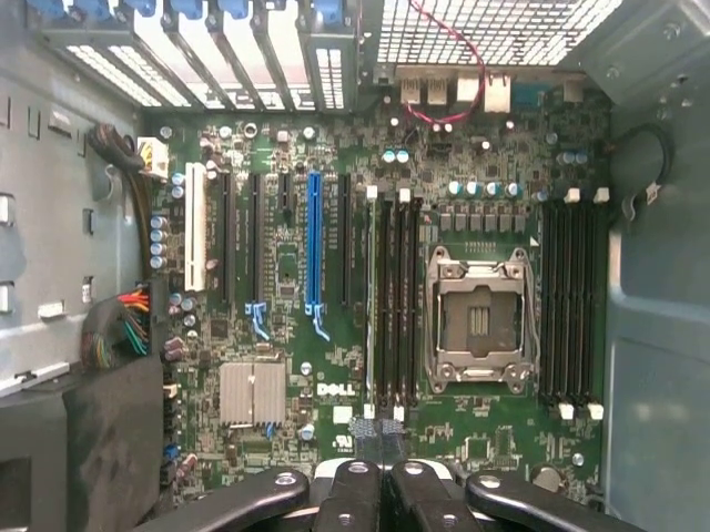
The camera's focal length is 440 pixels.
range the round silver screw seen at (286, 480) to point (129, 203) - 26.7 cm
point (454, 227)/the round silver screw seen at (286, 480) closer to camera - the round silver screw seen at (286, 480)
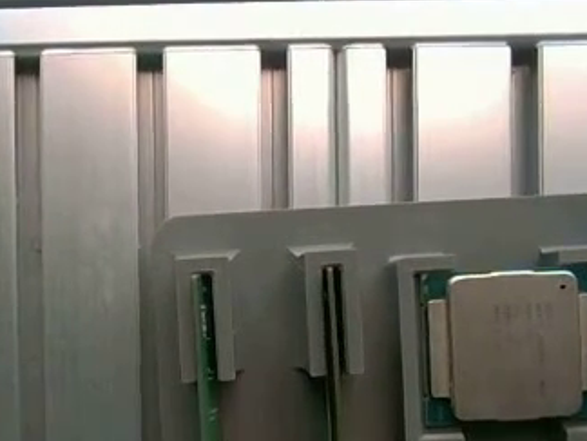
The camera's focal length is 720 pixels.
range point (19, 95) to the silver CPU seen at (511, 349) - 17.4 cm
